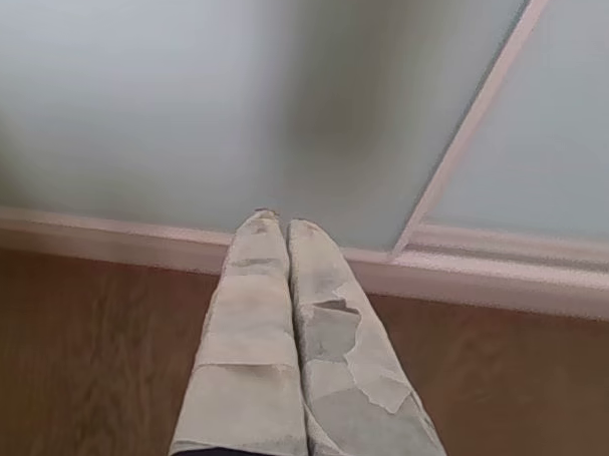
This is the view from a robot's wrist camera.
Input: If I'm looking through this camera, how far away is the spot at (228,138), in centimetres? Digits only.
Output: 56.8
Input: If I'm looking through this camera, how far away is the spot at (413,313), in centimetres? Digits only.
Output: 81.5
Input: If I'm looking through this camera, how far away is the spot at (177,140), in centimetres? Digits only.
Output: 57.7
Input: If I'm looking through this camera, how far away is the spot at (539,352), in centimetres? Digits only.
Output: 81.9
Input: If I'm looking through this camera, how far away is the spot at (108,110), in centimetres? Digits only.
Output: 54.4
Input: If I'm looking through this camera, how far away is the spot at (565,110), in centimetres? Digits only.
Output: 51.0
